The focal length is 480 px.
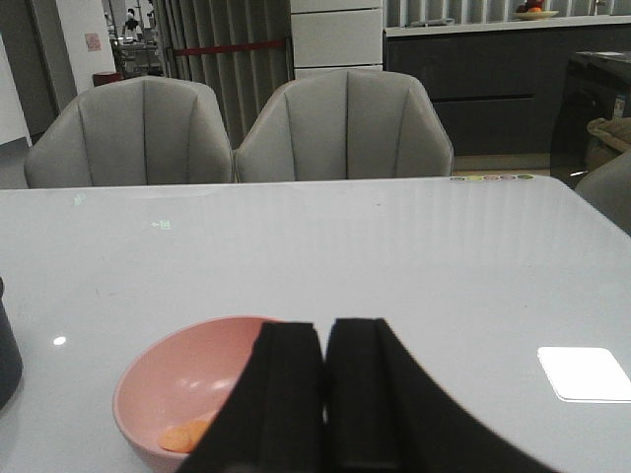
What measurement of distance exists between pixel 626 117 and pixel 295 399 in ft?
5.959

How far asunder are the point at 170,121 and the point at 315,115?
354mm

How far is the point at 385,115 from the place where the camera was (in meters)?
1.122

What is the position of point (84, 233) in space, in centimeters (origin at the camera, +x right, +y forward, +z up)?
(-34.1, 73.0, -1.2)

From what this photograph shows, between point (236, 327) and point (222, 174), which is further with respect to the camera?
point (222, 174)

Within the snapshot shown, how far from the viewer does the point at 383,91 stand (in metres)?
1.131

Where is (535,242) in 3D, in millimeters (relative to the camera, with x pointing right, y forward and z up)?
(281, 615, -22)

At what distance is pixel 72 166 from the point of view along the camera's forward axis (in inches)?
45.93

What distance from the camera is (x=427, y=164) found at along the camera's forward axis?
1050mm

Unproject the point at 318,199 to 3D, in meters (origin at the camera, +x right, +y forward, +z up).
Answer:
(0.011, 0.802, 0.042)

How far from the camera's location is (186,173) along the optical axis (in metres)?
1.186

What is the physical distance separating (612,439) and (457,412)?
33.3 cm

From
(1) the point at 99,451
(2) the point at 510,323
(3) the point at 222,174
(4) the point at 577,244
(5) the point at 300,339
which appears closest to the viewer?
(5) the point at 300,339

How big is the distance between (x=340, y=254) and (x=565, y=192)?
40.2 cm

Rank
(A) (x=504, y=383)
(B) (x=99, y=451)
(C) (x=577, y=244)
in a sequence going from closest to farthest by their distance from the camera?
1. (B) (x=99, y=451)
2. (A) (x=504, y=383)
3. (C) (x=577, y=244)

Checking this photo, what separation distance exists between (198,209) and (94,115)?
0.573 metres

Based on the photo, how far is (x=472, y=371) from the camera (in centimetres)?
40.1

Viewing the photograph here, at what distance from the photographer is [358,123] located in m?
1.155

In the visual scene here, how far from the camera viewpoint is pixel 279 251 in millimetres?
631

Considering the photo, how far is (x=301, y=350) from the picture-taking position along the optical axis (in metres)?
0.098

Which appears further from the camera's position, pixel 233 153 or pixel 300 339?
pixel 233 153

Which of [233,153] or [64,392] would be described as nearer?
[64,392]

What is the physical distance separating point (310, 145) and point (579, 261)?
2.349ft
